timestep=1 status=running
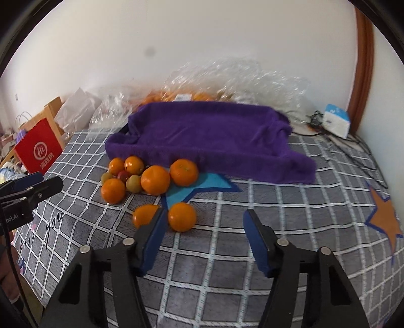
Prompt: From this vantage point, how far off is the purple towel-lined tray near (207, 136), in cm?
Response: 30.6

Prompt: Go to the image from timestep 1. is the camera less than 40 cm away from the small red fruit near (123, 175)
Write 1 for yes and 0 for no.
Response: 1

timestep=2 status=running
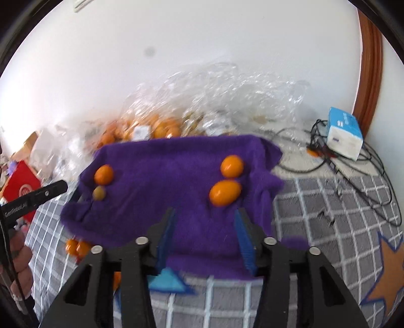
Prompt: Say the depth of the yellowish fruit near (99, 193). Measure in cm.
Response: 22.9

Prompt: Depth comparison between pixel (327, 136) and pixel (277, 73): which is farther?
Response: pixel (277, 73)

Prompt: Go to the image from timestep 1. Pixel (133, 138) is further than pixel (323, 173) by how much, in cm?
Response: 8.1

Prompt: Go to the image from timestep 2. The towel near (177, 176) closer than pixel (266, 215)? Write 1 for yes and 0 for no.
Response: 0

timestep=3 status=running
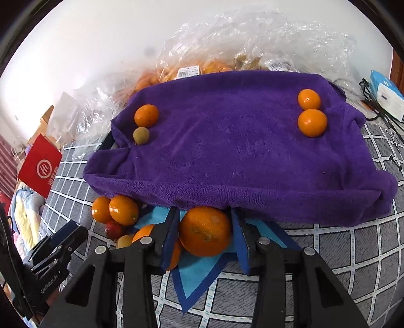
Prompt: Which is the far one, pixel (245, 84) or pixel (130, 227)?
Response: pixel (245, 84)

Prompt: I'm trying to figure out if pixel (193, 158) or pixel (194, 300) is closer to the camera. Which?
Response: pixel (194, 300)

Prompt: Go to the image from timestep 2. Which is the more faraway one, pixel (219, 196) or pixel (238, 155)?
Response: pixel (238, 155)

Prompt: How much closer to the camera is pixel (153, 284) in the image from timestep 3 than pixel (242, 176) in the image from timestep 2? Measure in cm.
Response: 12.1

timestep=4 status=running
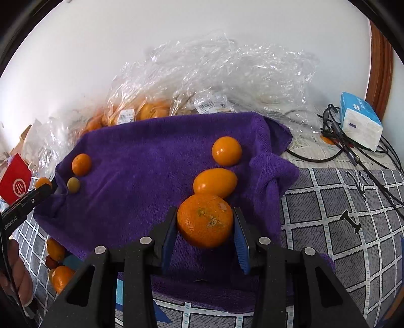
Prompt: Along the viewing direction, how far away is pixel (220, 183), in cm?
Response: 13.5

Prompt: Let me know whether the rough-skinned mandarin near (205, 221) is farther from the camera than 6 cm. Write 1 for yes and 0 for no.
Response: 1

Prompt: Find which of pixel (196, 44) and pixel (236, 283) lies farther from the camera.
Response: pixel (196, 44)

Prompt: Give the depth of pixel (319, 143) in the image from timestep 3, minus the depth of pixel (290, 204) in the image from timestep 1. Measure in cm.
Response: -5.4

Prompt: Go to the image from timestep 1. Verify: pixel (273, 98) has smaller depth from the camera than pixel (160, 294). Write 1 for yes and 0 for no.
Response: 0

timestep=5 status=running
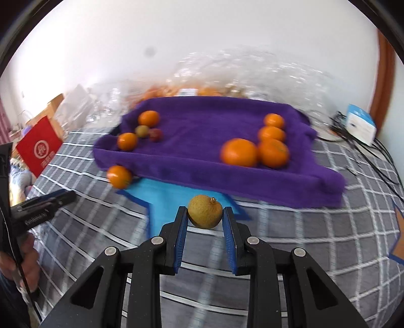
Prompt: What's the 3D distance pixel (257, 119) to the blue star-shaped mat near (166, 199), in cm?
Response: 22.7

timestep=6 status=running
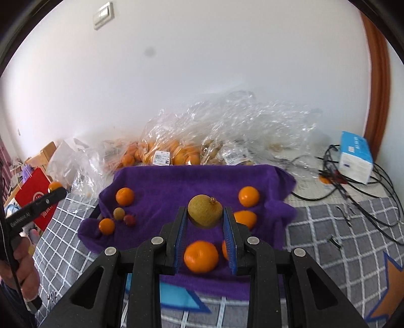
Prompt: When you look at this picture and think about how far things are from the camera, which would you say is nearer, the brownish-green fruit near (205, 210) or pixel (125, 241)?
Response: brownish-green fruit near (205, 210)

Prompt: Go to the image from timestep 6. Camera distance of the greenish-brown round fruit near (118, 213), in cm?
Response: 25.2

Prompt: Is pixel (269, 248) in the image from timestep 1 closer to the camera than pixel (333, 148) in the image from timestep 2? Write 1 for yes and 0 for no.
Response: 1

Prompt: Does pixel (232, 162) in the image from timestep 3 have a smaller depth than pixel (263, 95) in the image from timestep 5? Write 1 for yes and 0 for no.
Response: 1

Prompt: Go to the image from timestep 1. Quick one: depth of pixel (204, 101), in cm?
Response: 36.6

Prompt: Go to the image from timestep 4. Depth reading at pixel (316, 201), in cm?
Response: 13.0

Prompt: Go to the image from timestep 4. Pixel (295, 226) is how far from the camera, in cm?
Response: 12.1

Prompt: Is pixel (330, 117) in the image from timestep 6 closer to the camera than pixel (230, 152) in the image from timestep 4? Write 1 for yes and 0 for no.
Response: 0

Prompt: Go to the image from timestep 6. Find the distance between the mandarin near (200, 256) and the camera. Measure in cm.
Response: 16.0

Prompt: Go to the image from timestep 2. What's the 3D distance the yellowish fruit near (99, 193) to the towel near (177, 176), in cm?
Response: 14.7

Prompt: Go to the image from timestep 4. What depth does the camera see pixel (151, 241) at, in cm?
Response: 7.4

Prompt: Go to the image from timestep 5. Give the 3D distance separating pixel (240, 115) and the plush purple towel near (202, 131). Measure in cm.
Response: 9.4

